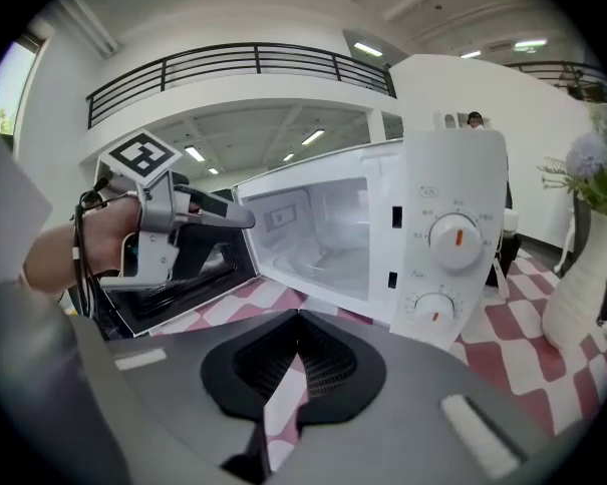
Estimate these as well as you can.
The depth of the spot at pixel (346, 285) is 0.256 m.
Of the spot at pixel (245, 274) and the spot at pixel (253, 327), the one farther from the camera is the spot at pixel (245, 274).
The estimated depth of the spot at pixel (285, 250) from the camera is 0.445 m.
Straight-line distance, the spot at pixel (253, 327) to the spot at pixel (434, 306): 0.144 m.
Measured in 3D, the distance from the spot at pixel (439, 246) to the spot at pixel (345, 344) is 0.090 m.
